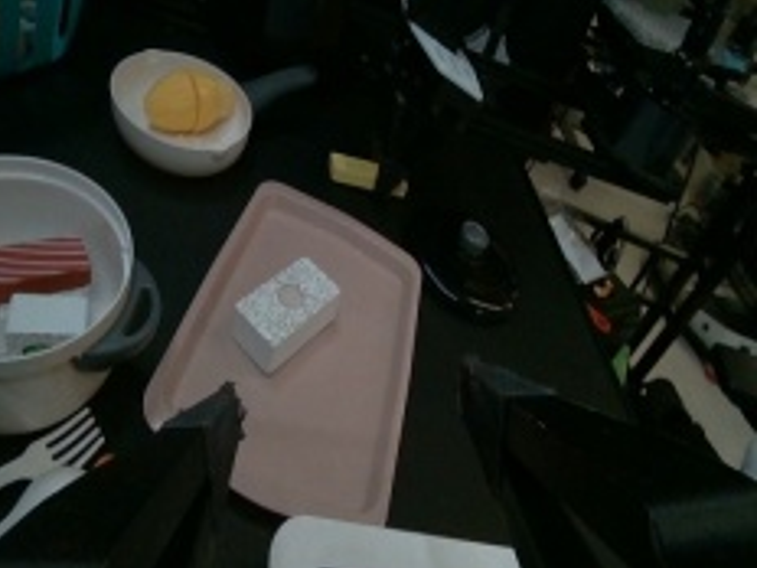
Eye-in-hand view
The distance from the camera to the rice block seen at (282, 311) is 329 millimeters.
